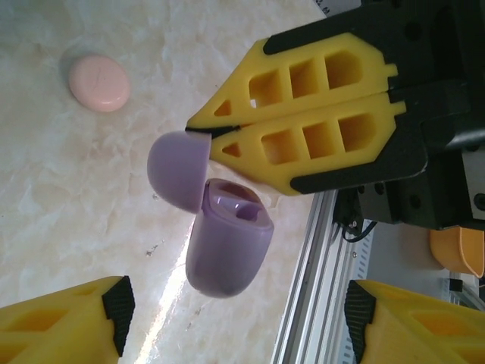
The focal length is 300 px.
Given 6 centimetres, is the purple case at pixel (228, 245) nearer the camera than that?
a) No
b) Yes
a
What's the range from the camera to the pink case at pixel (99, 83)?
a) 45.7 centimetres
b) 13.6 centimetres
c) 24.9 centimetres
c
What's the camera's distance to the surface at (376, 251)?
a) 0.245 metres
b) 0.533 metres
b
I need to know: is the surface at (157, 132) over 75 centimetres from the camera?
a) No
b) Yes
a
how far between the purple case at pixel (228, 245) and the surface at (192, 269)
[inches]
0.5 inches
